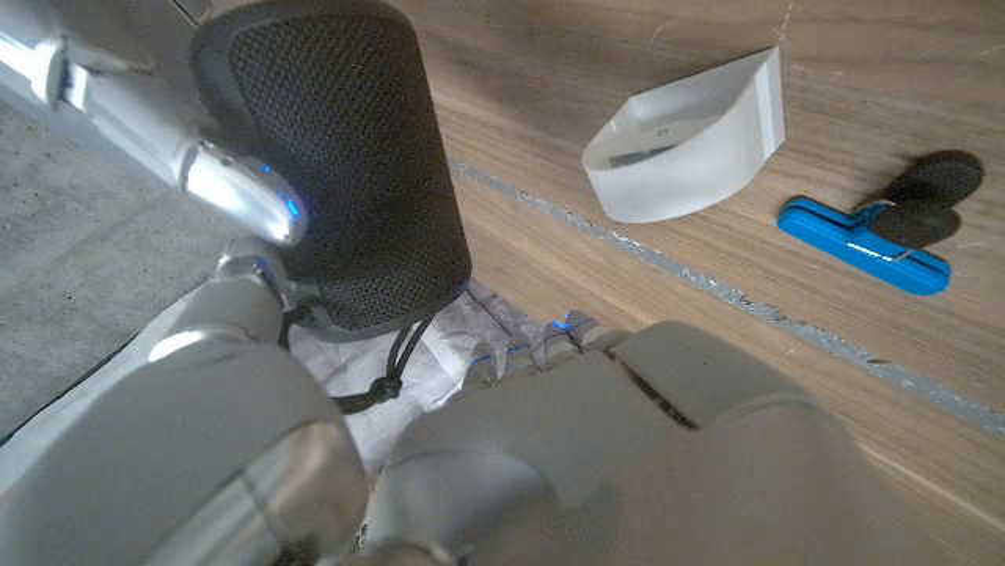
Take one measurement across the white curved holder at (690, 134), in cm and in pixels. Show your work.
Real size ≈ 9.9 cm
Edges: (589, 180), (782, 112)
Size in pixels = √((782 − 589)² + (180 − 112)²) = 205 px
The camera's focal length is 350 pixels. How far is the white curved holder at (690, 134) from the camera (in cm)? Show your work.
Depth = focal length × real size / size in pixels = 350 × 9.9 / 205 = 16.9 cm
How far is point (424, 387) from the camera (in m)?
0.579
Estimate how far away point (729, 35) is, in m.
0.176
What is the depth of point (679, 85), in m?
0.203
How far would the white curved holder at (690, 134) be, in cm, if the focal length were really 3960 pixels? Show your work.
Depth = focal length × real size / size in pixels = 3960 × 9.9 / 205 = 191.2 cm
